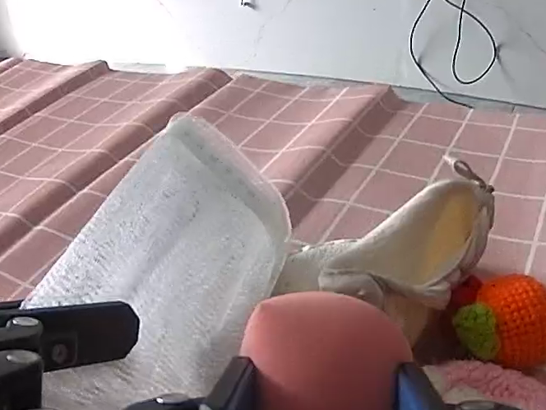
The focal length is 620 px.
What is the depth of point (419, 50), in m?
1.437
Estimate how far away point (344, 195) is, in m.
0.386
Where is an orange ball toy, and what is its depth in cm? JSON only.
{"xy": [508, 320], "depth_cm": 24.3}
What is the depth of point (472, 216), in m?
0.266
